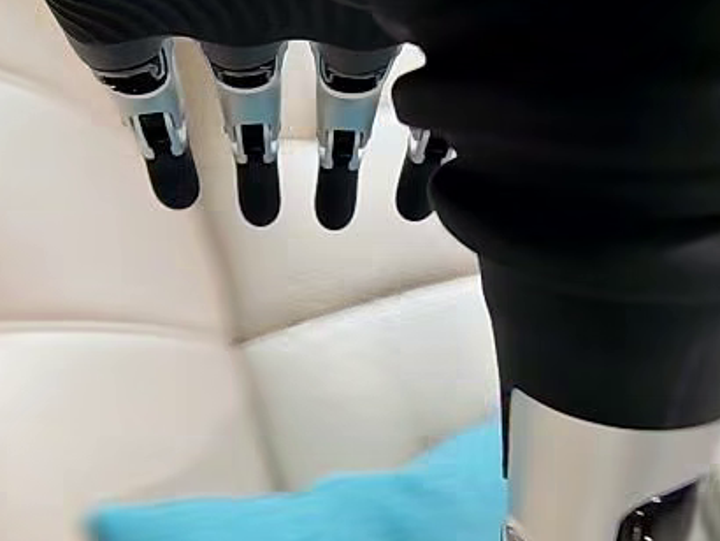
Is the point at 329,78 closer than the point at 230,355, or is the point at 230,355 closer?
the point at 329,78

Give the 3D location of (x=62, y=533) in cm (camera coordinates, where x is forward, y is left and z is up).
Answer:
(23.5, 14.0, -12.3)

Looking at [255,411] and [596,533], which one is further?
[255,411]

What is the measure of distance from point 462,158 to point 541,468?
0.141ft

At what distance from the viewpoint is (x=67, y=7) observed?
0.289 ft

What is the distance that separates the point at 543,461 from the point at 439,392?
422 millimetres

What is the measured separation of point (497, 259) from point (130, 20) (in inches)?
2.82

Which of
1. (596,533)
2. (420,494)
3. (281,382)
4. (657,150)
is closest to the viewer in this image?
(657,150)

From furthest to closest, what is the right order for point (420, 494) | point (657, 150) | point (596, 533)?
point (420, 494) > point (596, 533) > point (657, 150)

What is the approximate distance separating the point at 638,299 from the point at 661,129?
1.7 centimetres

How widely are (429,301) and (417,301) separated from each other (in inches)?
0.44

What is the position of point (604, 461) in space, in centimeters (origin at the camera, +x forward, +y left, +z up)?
(7.0, -3.0, -2.4)

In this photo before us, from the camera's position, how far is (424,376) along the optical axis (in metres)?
0.490

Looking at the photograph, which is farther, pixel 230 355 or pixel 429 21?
pixel 230 355

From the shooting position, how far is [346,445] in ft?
1.551

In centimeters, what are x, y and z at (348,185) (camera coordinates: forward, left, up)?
(20.0, 0.5, 3.0)

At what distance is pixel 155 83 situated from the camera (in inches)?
5.22

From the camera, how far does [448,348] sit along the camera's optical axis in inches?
19.63

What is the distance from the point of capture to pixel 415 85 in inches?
2.56

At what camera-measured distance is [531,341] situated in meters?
0.068

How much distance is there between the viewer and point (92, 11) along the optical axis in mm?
89

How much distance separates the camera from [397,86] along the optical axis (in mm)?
68

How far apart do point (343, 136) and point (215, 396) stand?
0.271 m
